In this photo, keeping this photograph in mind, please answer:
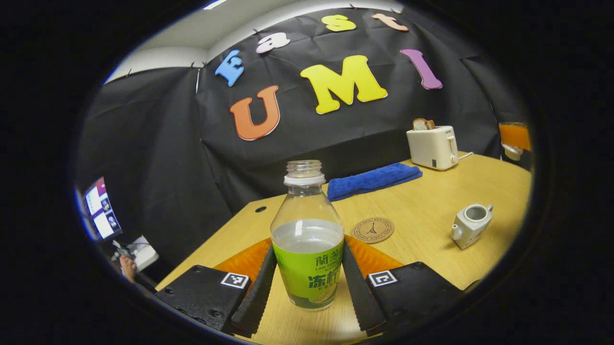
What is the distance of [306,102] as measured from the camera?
60.7cm

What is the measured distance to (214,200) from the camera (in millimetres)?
733

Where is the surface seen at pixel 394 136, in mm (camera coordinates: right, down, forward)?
(369, -185, 552)

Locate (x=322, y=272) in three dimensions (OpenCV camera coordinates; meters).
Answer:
(0.013, 0.086, 0.096)

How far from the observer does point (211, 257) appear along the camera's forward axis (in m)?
0.286

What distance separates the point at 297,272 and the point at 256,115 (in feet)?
2.505

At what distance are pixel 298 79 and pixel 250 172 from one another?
0.574m

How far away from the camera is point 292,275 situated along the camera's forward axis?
100 millimetres

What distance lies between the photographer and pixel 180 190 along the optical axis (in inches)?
22.84

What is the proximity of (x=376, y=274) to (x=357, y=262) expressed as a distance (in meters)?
0.024

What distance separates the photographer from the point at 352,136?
0.581 meters

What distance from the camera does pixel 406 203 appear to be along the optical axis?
310 mm

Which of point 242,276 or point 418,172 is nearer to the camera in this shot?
point 242,276

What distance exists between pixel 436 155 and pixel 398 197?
235 millimetres

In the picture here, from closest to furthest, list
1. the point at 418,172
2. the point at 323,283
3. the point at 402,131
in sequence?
the point at 323,283 → the point at 418,172 → the point at 402,131

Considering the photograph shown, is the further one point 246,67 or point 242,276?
point 246,67

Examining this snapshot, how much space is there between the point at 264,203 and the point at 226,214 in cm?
31.2

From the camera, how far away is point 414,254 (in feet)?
0.514

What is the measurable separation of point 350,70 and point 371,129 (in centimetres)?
32.9

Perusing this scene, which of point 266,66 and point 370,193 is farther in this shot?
point 266,66

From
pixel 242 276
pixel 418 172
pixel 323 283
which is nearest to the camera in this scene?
pixel 242 276

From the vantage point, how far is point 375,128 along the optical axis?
0.554 m

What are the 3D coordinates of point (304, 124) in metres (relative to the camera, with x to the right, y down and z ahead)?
(-0.007, -0.248, 0.622)
